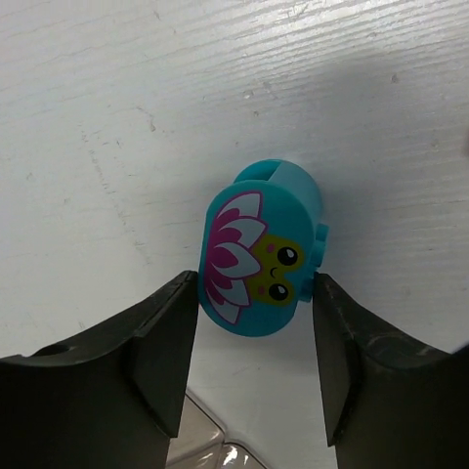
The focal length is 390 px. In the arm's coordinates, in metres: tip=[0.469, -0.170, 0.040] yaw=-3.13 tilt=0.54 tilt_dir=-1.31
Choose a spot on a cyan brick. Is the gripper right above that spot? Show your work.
Cyan brick: pixel (257, 248)
Spot straight below the gripper: (255, 281)
Offset right in the image ≈ 0.002 m
Offset up in the image ≈ 0.018 m
Image right, in the arm's axes = (cos(yaw), sin(yaw)) = (cos(-3.13), sin(-3.13)) = (-1.000, -0.012)
Image up, in the arm's axes = (-sin(yaw), cos(yaw)) = (0.012, -1.000)
Move = offset right × image right + offset up × image up = 0.002 × (-1.000, -0.012) + 0.018 × (0.012, -1.000) = (-0.002, -0.018) m
New position = tip + move = (0.469, -0.170) + (-0.002, -0.018) = (0.467, -0.188) m
Length of the move = √((-0.002)² + (-0.018)²) = 0.018 m
Lined up (within 0.02 m)? 0.018 < 0.02, so yes
